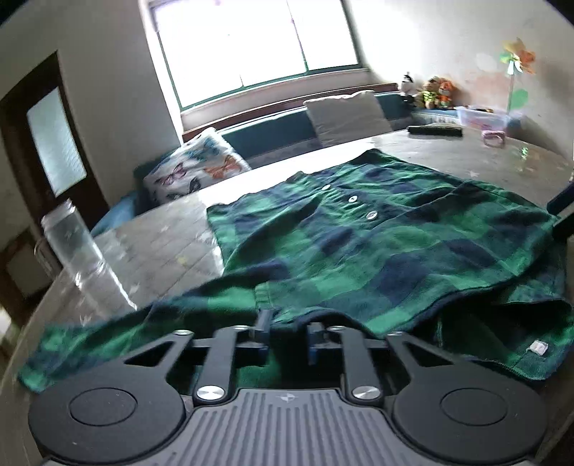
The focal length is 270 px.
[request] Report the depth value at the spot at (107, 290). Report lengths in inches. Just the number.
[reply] 13.0
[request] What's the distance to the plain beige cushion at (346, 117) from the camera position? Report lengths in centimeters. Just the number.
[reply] 172.3
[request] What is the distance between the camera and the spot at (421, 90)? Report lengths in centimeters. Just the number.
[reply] 174.3
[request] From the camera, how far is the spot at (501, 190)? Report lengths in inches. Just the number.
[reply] 9.2
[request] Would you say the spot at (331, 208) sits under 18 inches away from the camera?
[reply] yes
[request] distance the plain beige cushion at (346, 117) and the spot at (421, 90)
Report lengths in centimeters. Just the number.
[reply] 80.4
